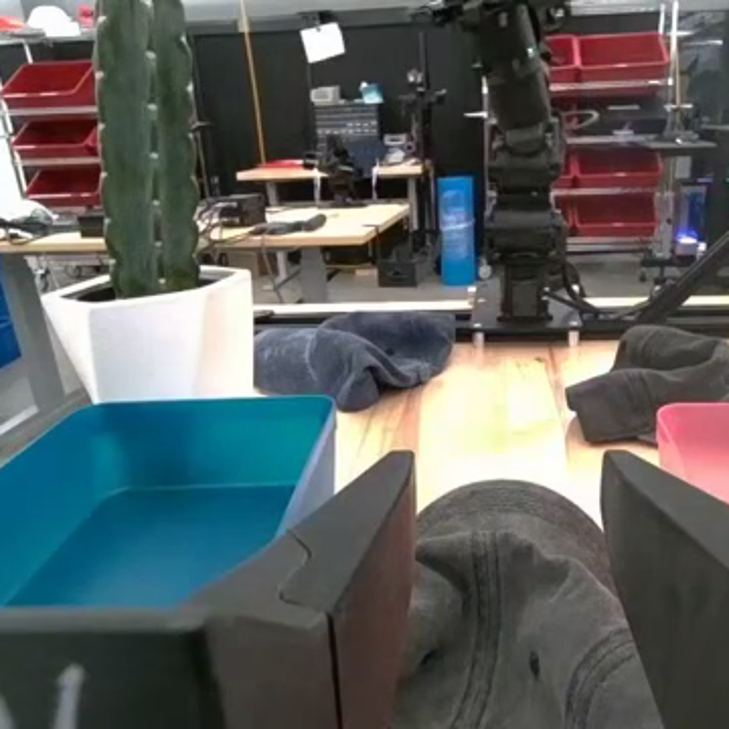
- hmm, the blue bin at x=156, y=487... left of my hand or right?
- Left.
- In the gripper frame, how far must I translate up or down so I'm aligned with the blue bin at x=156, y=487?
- Down by 0.188 metres.
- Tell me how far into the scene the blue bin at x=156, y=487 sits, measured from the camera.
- 0.479 metres.
